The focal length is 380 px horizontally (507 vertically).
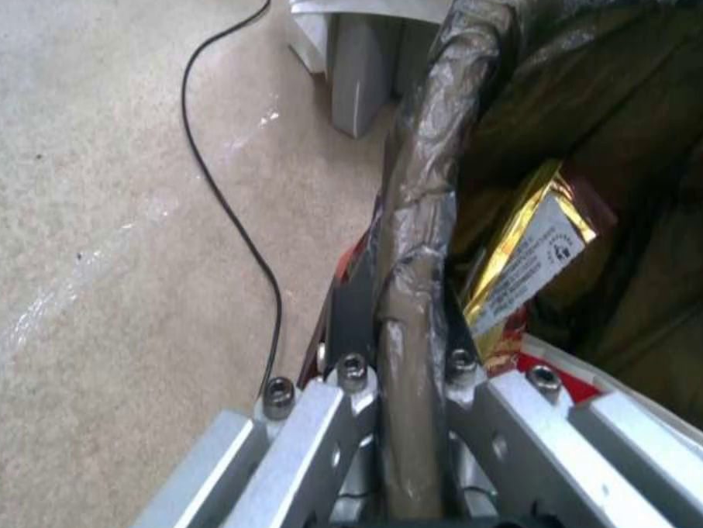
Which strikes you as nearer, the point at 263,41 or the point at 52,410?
the point at 52,410

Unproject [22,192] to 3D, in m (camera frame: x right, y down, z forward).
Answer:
(-0.417, -0.068, 0.473)

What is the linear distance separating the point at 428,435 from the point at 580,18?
0.496ft

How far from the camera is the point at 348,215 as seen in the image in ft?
1.777

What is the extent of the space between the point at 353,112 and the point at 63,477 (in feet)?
1.637

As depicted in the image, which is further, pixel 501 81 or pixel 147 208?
pixel 147 208

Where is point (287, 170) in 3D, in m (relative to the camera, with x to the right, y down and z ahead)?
(-0.097, -0.106, 0.569)

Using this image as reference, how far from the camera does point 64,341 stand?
15.27 inches

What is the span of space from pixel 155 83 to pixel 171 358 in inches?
15.70

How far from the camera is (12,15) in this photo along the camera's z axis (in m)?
0.648

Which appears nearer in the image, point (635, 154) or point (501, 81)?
point (501, 81)

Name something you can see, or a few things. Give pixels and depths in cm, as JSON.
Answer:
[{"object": "gold foil snack wrapper", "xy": [524, 252], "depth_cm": 20.6}]

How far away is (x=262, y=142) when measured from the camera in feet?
1.936

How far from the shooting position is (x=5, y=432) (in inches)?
13.35

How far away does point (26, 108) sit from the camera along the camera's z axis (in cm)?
54.7

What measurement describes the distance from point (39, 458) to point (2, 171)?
1.044 feet

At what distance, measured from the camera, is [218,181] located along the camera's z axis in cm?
53.6

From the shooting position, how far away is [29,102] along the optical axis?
1.812 ft
